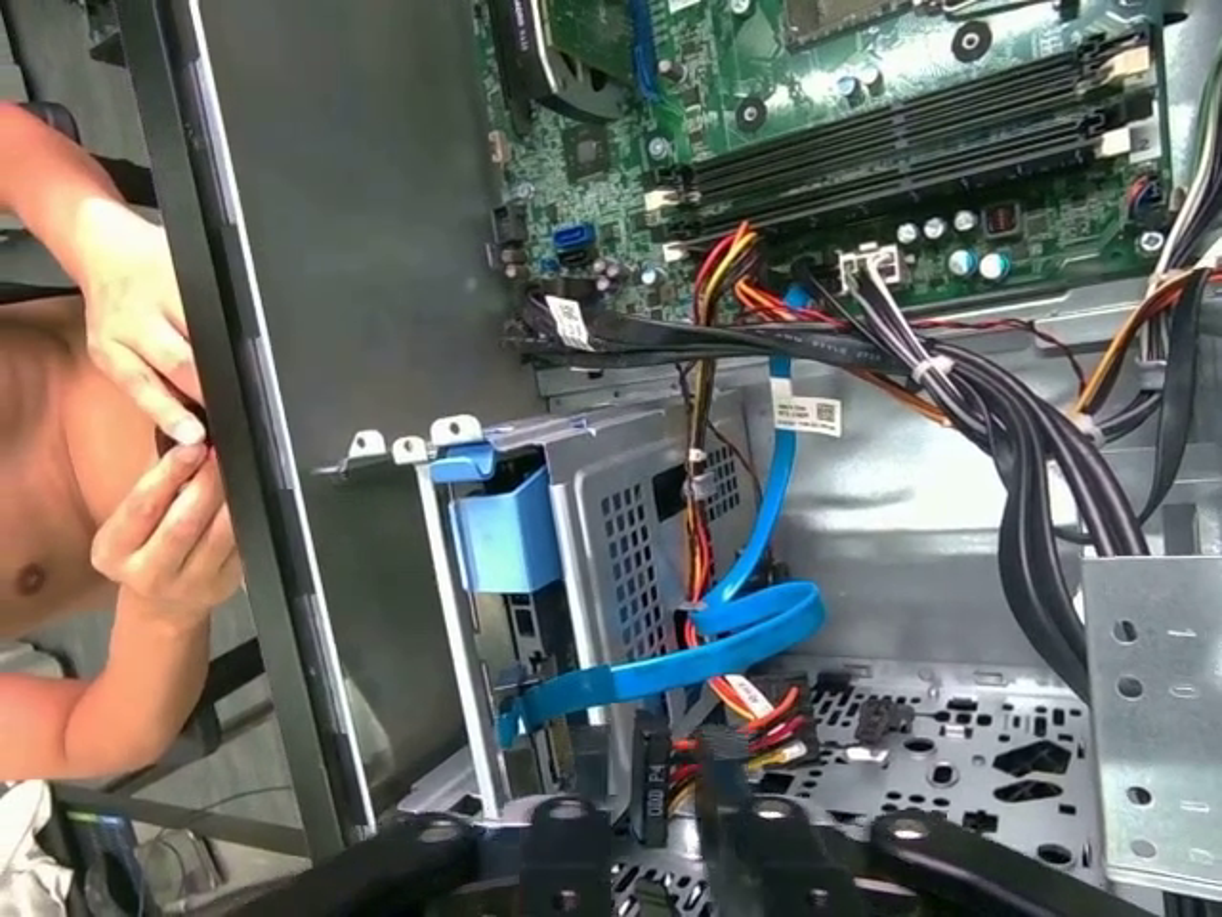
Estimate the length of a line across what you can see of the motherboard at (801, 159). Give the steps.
Actual span ≈ 24.8 cm
Opposite edges: (493, 159), (1167, 159)
Span in pixels = 1167 - 493 = 674 px
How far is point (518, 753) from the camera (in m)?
0.216
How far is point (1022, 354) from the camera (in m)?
0.262
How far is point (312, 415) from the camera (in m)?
0.228
